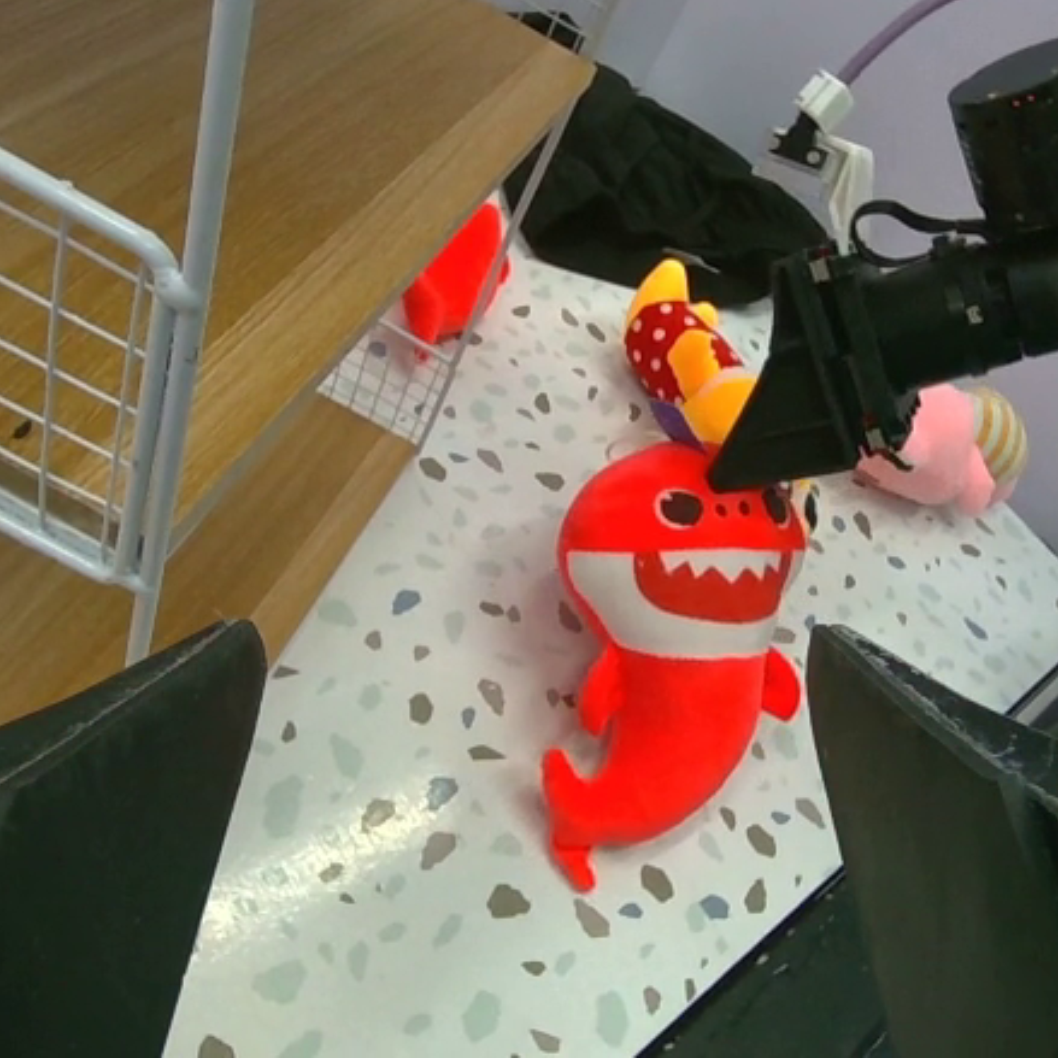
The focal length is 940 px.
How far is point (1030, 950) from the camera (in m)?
0.077
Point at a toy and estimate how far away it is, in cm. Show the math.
Location: (678, 569)
Endpoints: (663, 833), (692, 449)
Apparent size = sqrt((692 - 663)**2 + (833 - 449)**2) = 385 px
Physical size ~ 18.7 cm
Distance = focal length * physical size / apparent size = 940 * 18.7 / 385 = 45.7 cm
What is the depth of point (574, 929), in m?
0.417
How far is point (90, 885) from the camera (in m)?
0.095
